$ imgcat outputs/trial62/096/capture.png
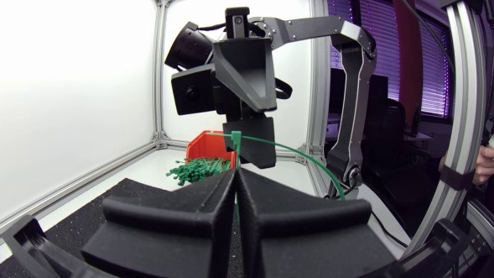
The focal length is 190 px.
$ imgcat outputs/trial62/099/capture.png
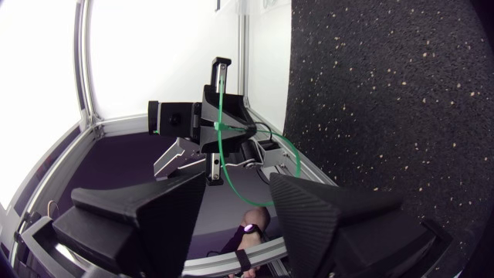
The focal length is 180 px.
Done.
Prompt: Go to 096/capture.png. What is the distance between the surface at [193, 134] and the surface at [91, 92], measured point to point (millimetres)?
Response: 508 millimeters

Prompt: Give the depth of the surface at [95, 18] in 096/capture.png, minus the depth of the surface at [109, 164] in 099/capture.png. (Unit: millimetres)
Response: -980 millimeters

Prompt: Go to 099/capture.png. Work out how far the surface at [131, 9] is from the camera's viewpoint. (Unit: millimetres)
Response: 516 millimeters

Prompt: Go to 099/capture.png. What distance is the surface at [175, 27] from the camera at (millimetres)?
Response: 624 millimeters

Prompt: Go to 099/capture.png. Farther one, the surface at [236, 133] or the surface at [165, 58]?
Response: the surface at [165, 58]

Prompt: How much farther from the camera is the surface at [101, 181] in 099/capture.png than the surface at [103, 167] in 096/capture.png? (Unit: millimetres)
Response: 640 millimeters

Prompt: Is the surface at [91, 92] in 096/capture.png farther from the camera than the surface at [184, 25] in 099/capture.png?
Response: nope

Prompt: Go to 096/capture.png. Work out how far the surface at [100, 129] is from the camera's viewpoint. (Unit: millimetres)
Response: 530 millimeters

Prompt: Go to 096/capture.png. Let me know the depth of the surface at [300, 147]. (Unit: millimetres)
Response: 813 millimeters

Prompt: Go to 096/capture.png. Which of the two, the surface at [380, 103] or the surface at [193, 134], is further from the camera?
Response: the surface at [380, 103]

